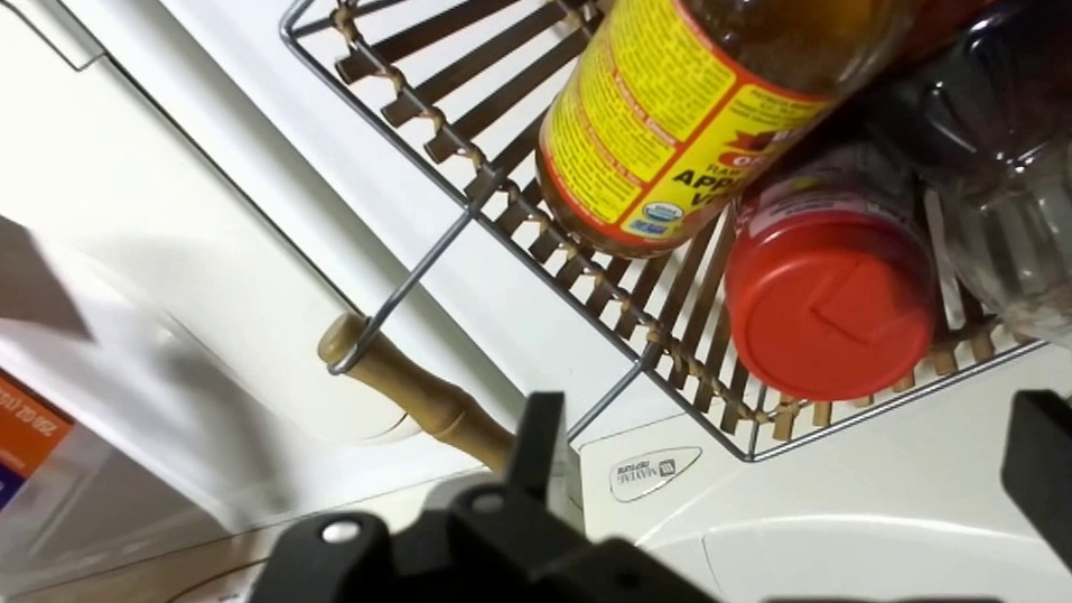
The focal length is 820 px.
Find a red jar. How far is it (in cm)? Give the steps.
Pixel: (832, 303)
Opposite edges: (804, 164), (854, 400)
Apparent size = sqrt((854 - 804)^2 + (400 - 164)^2) = 241 px
True size: about 7.5 cm
Depth = focal length * true size / apparent size = 820 * 7.5 / 241 = 25.5 cm
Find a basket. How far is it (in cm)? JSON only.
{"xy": [457, 146], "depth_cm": 29.0}
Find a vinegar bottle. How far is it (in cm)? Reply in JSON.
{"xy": [676, 102], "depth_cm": 22.5}
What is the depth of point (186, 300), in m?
0.48
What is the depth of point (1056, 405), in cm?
14.7
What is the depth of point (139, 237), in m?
0.45
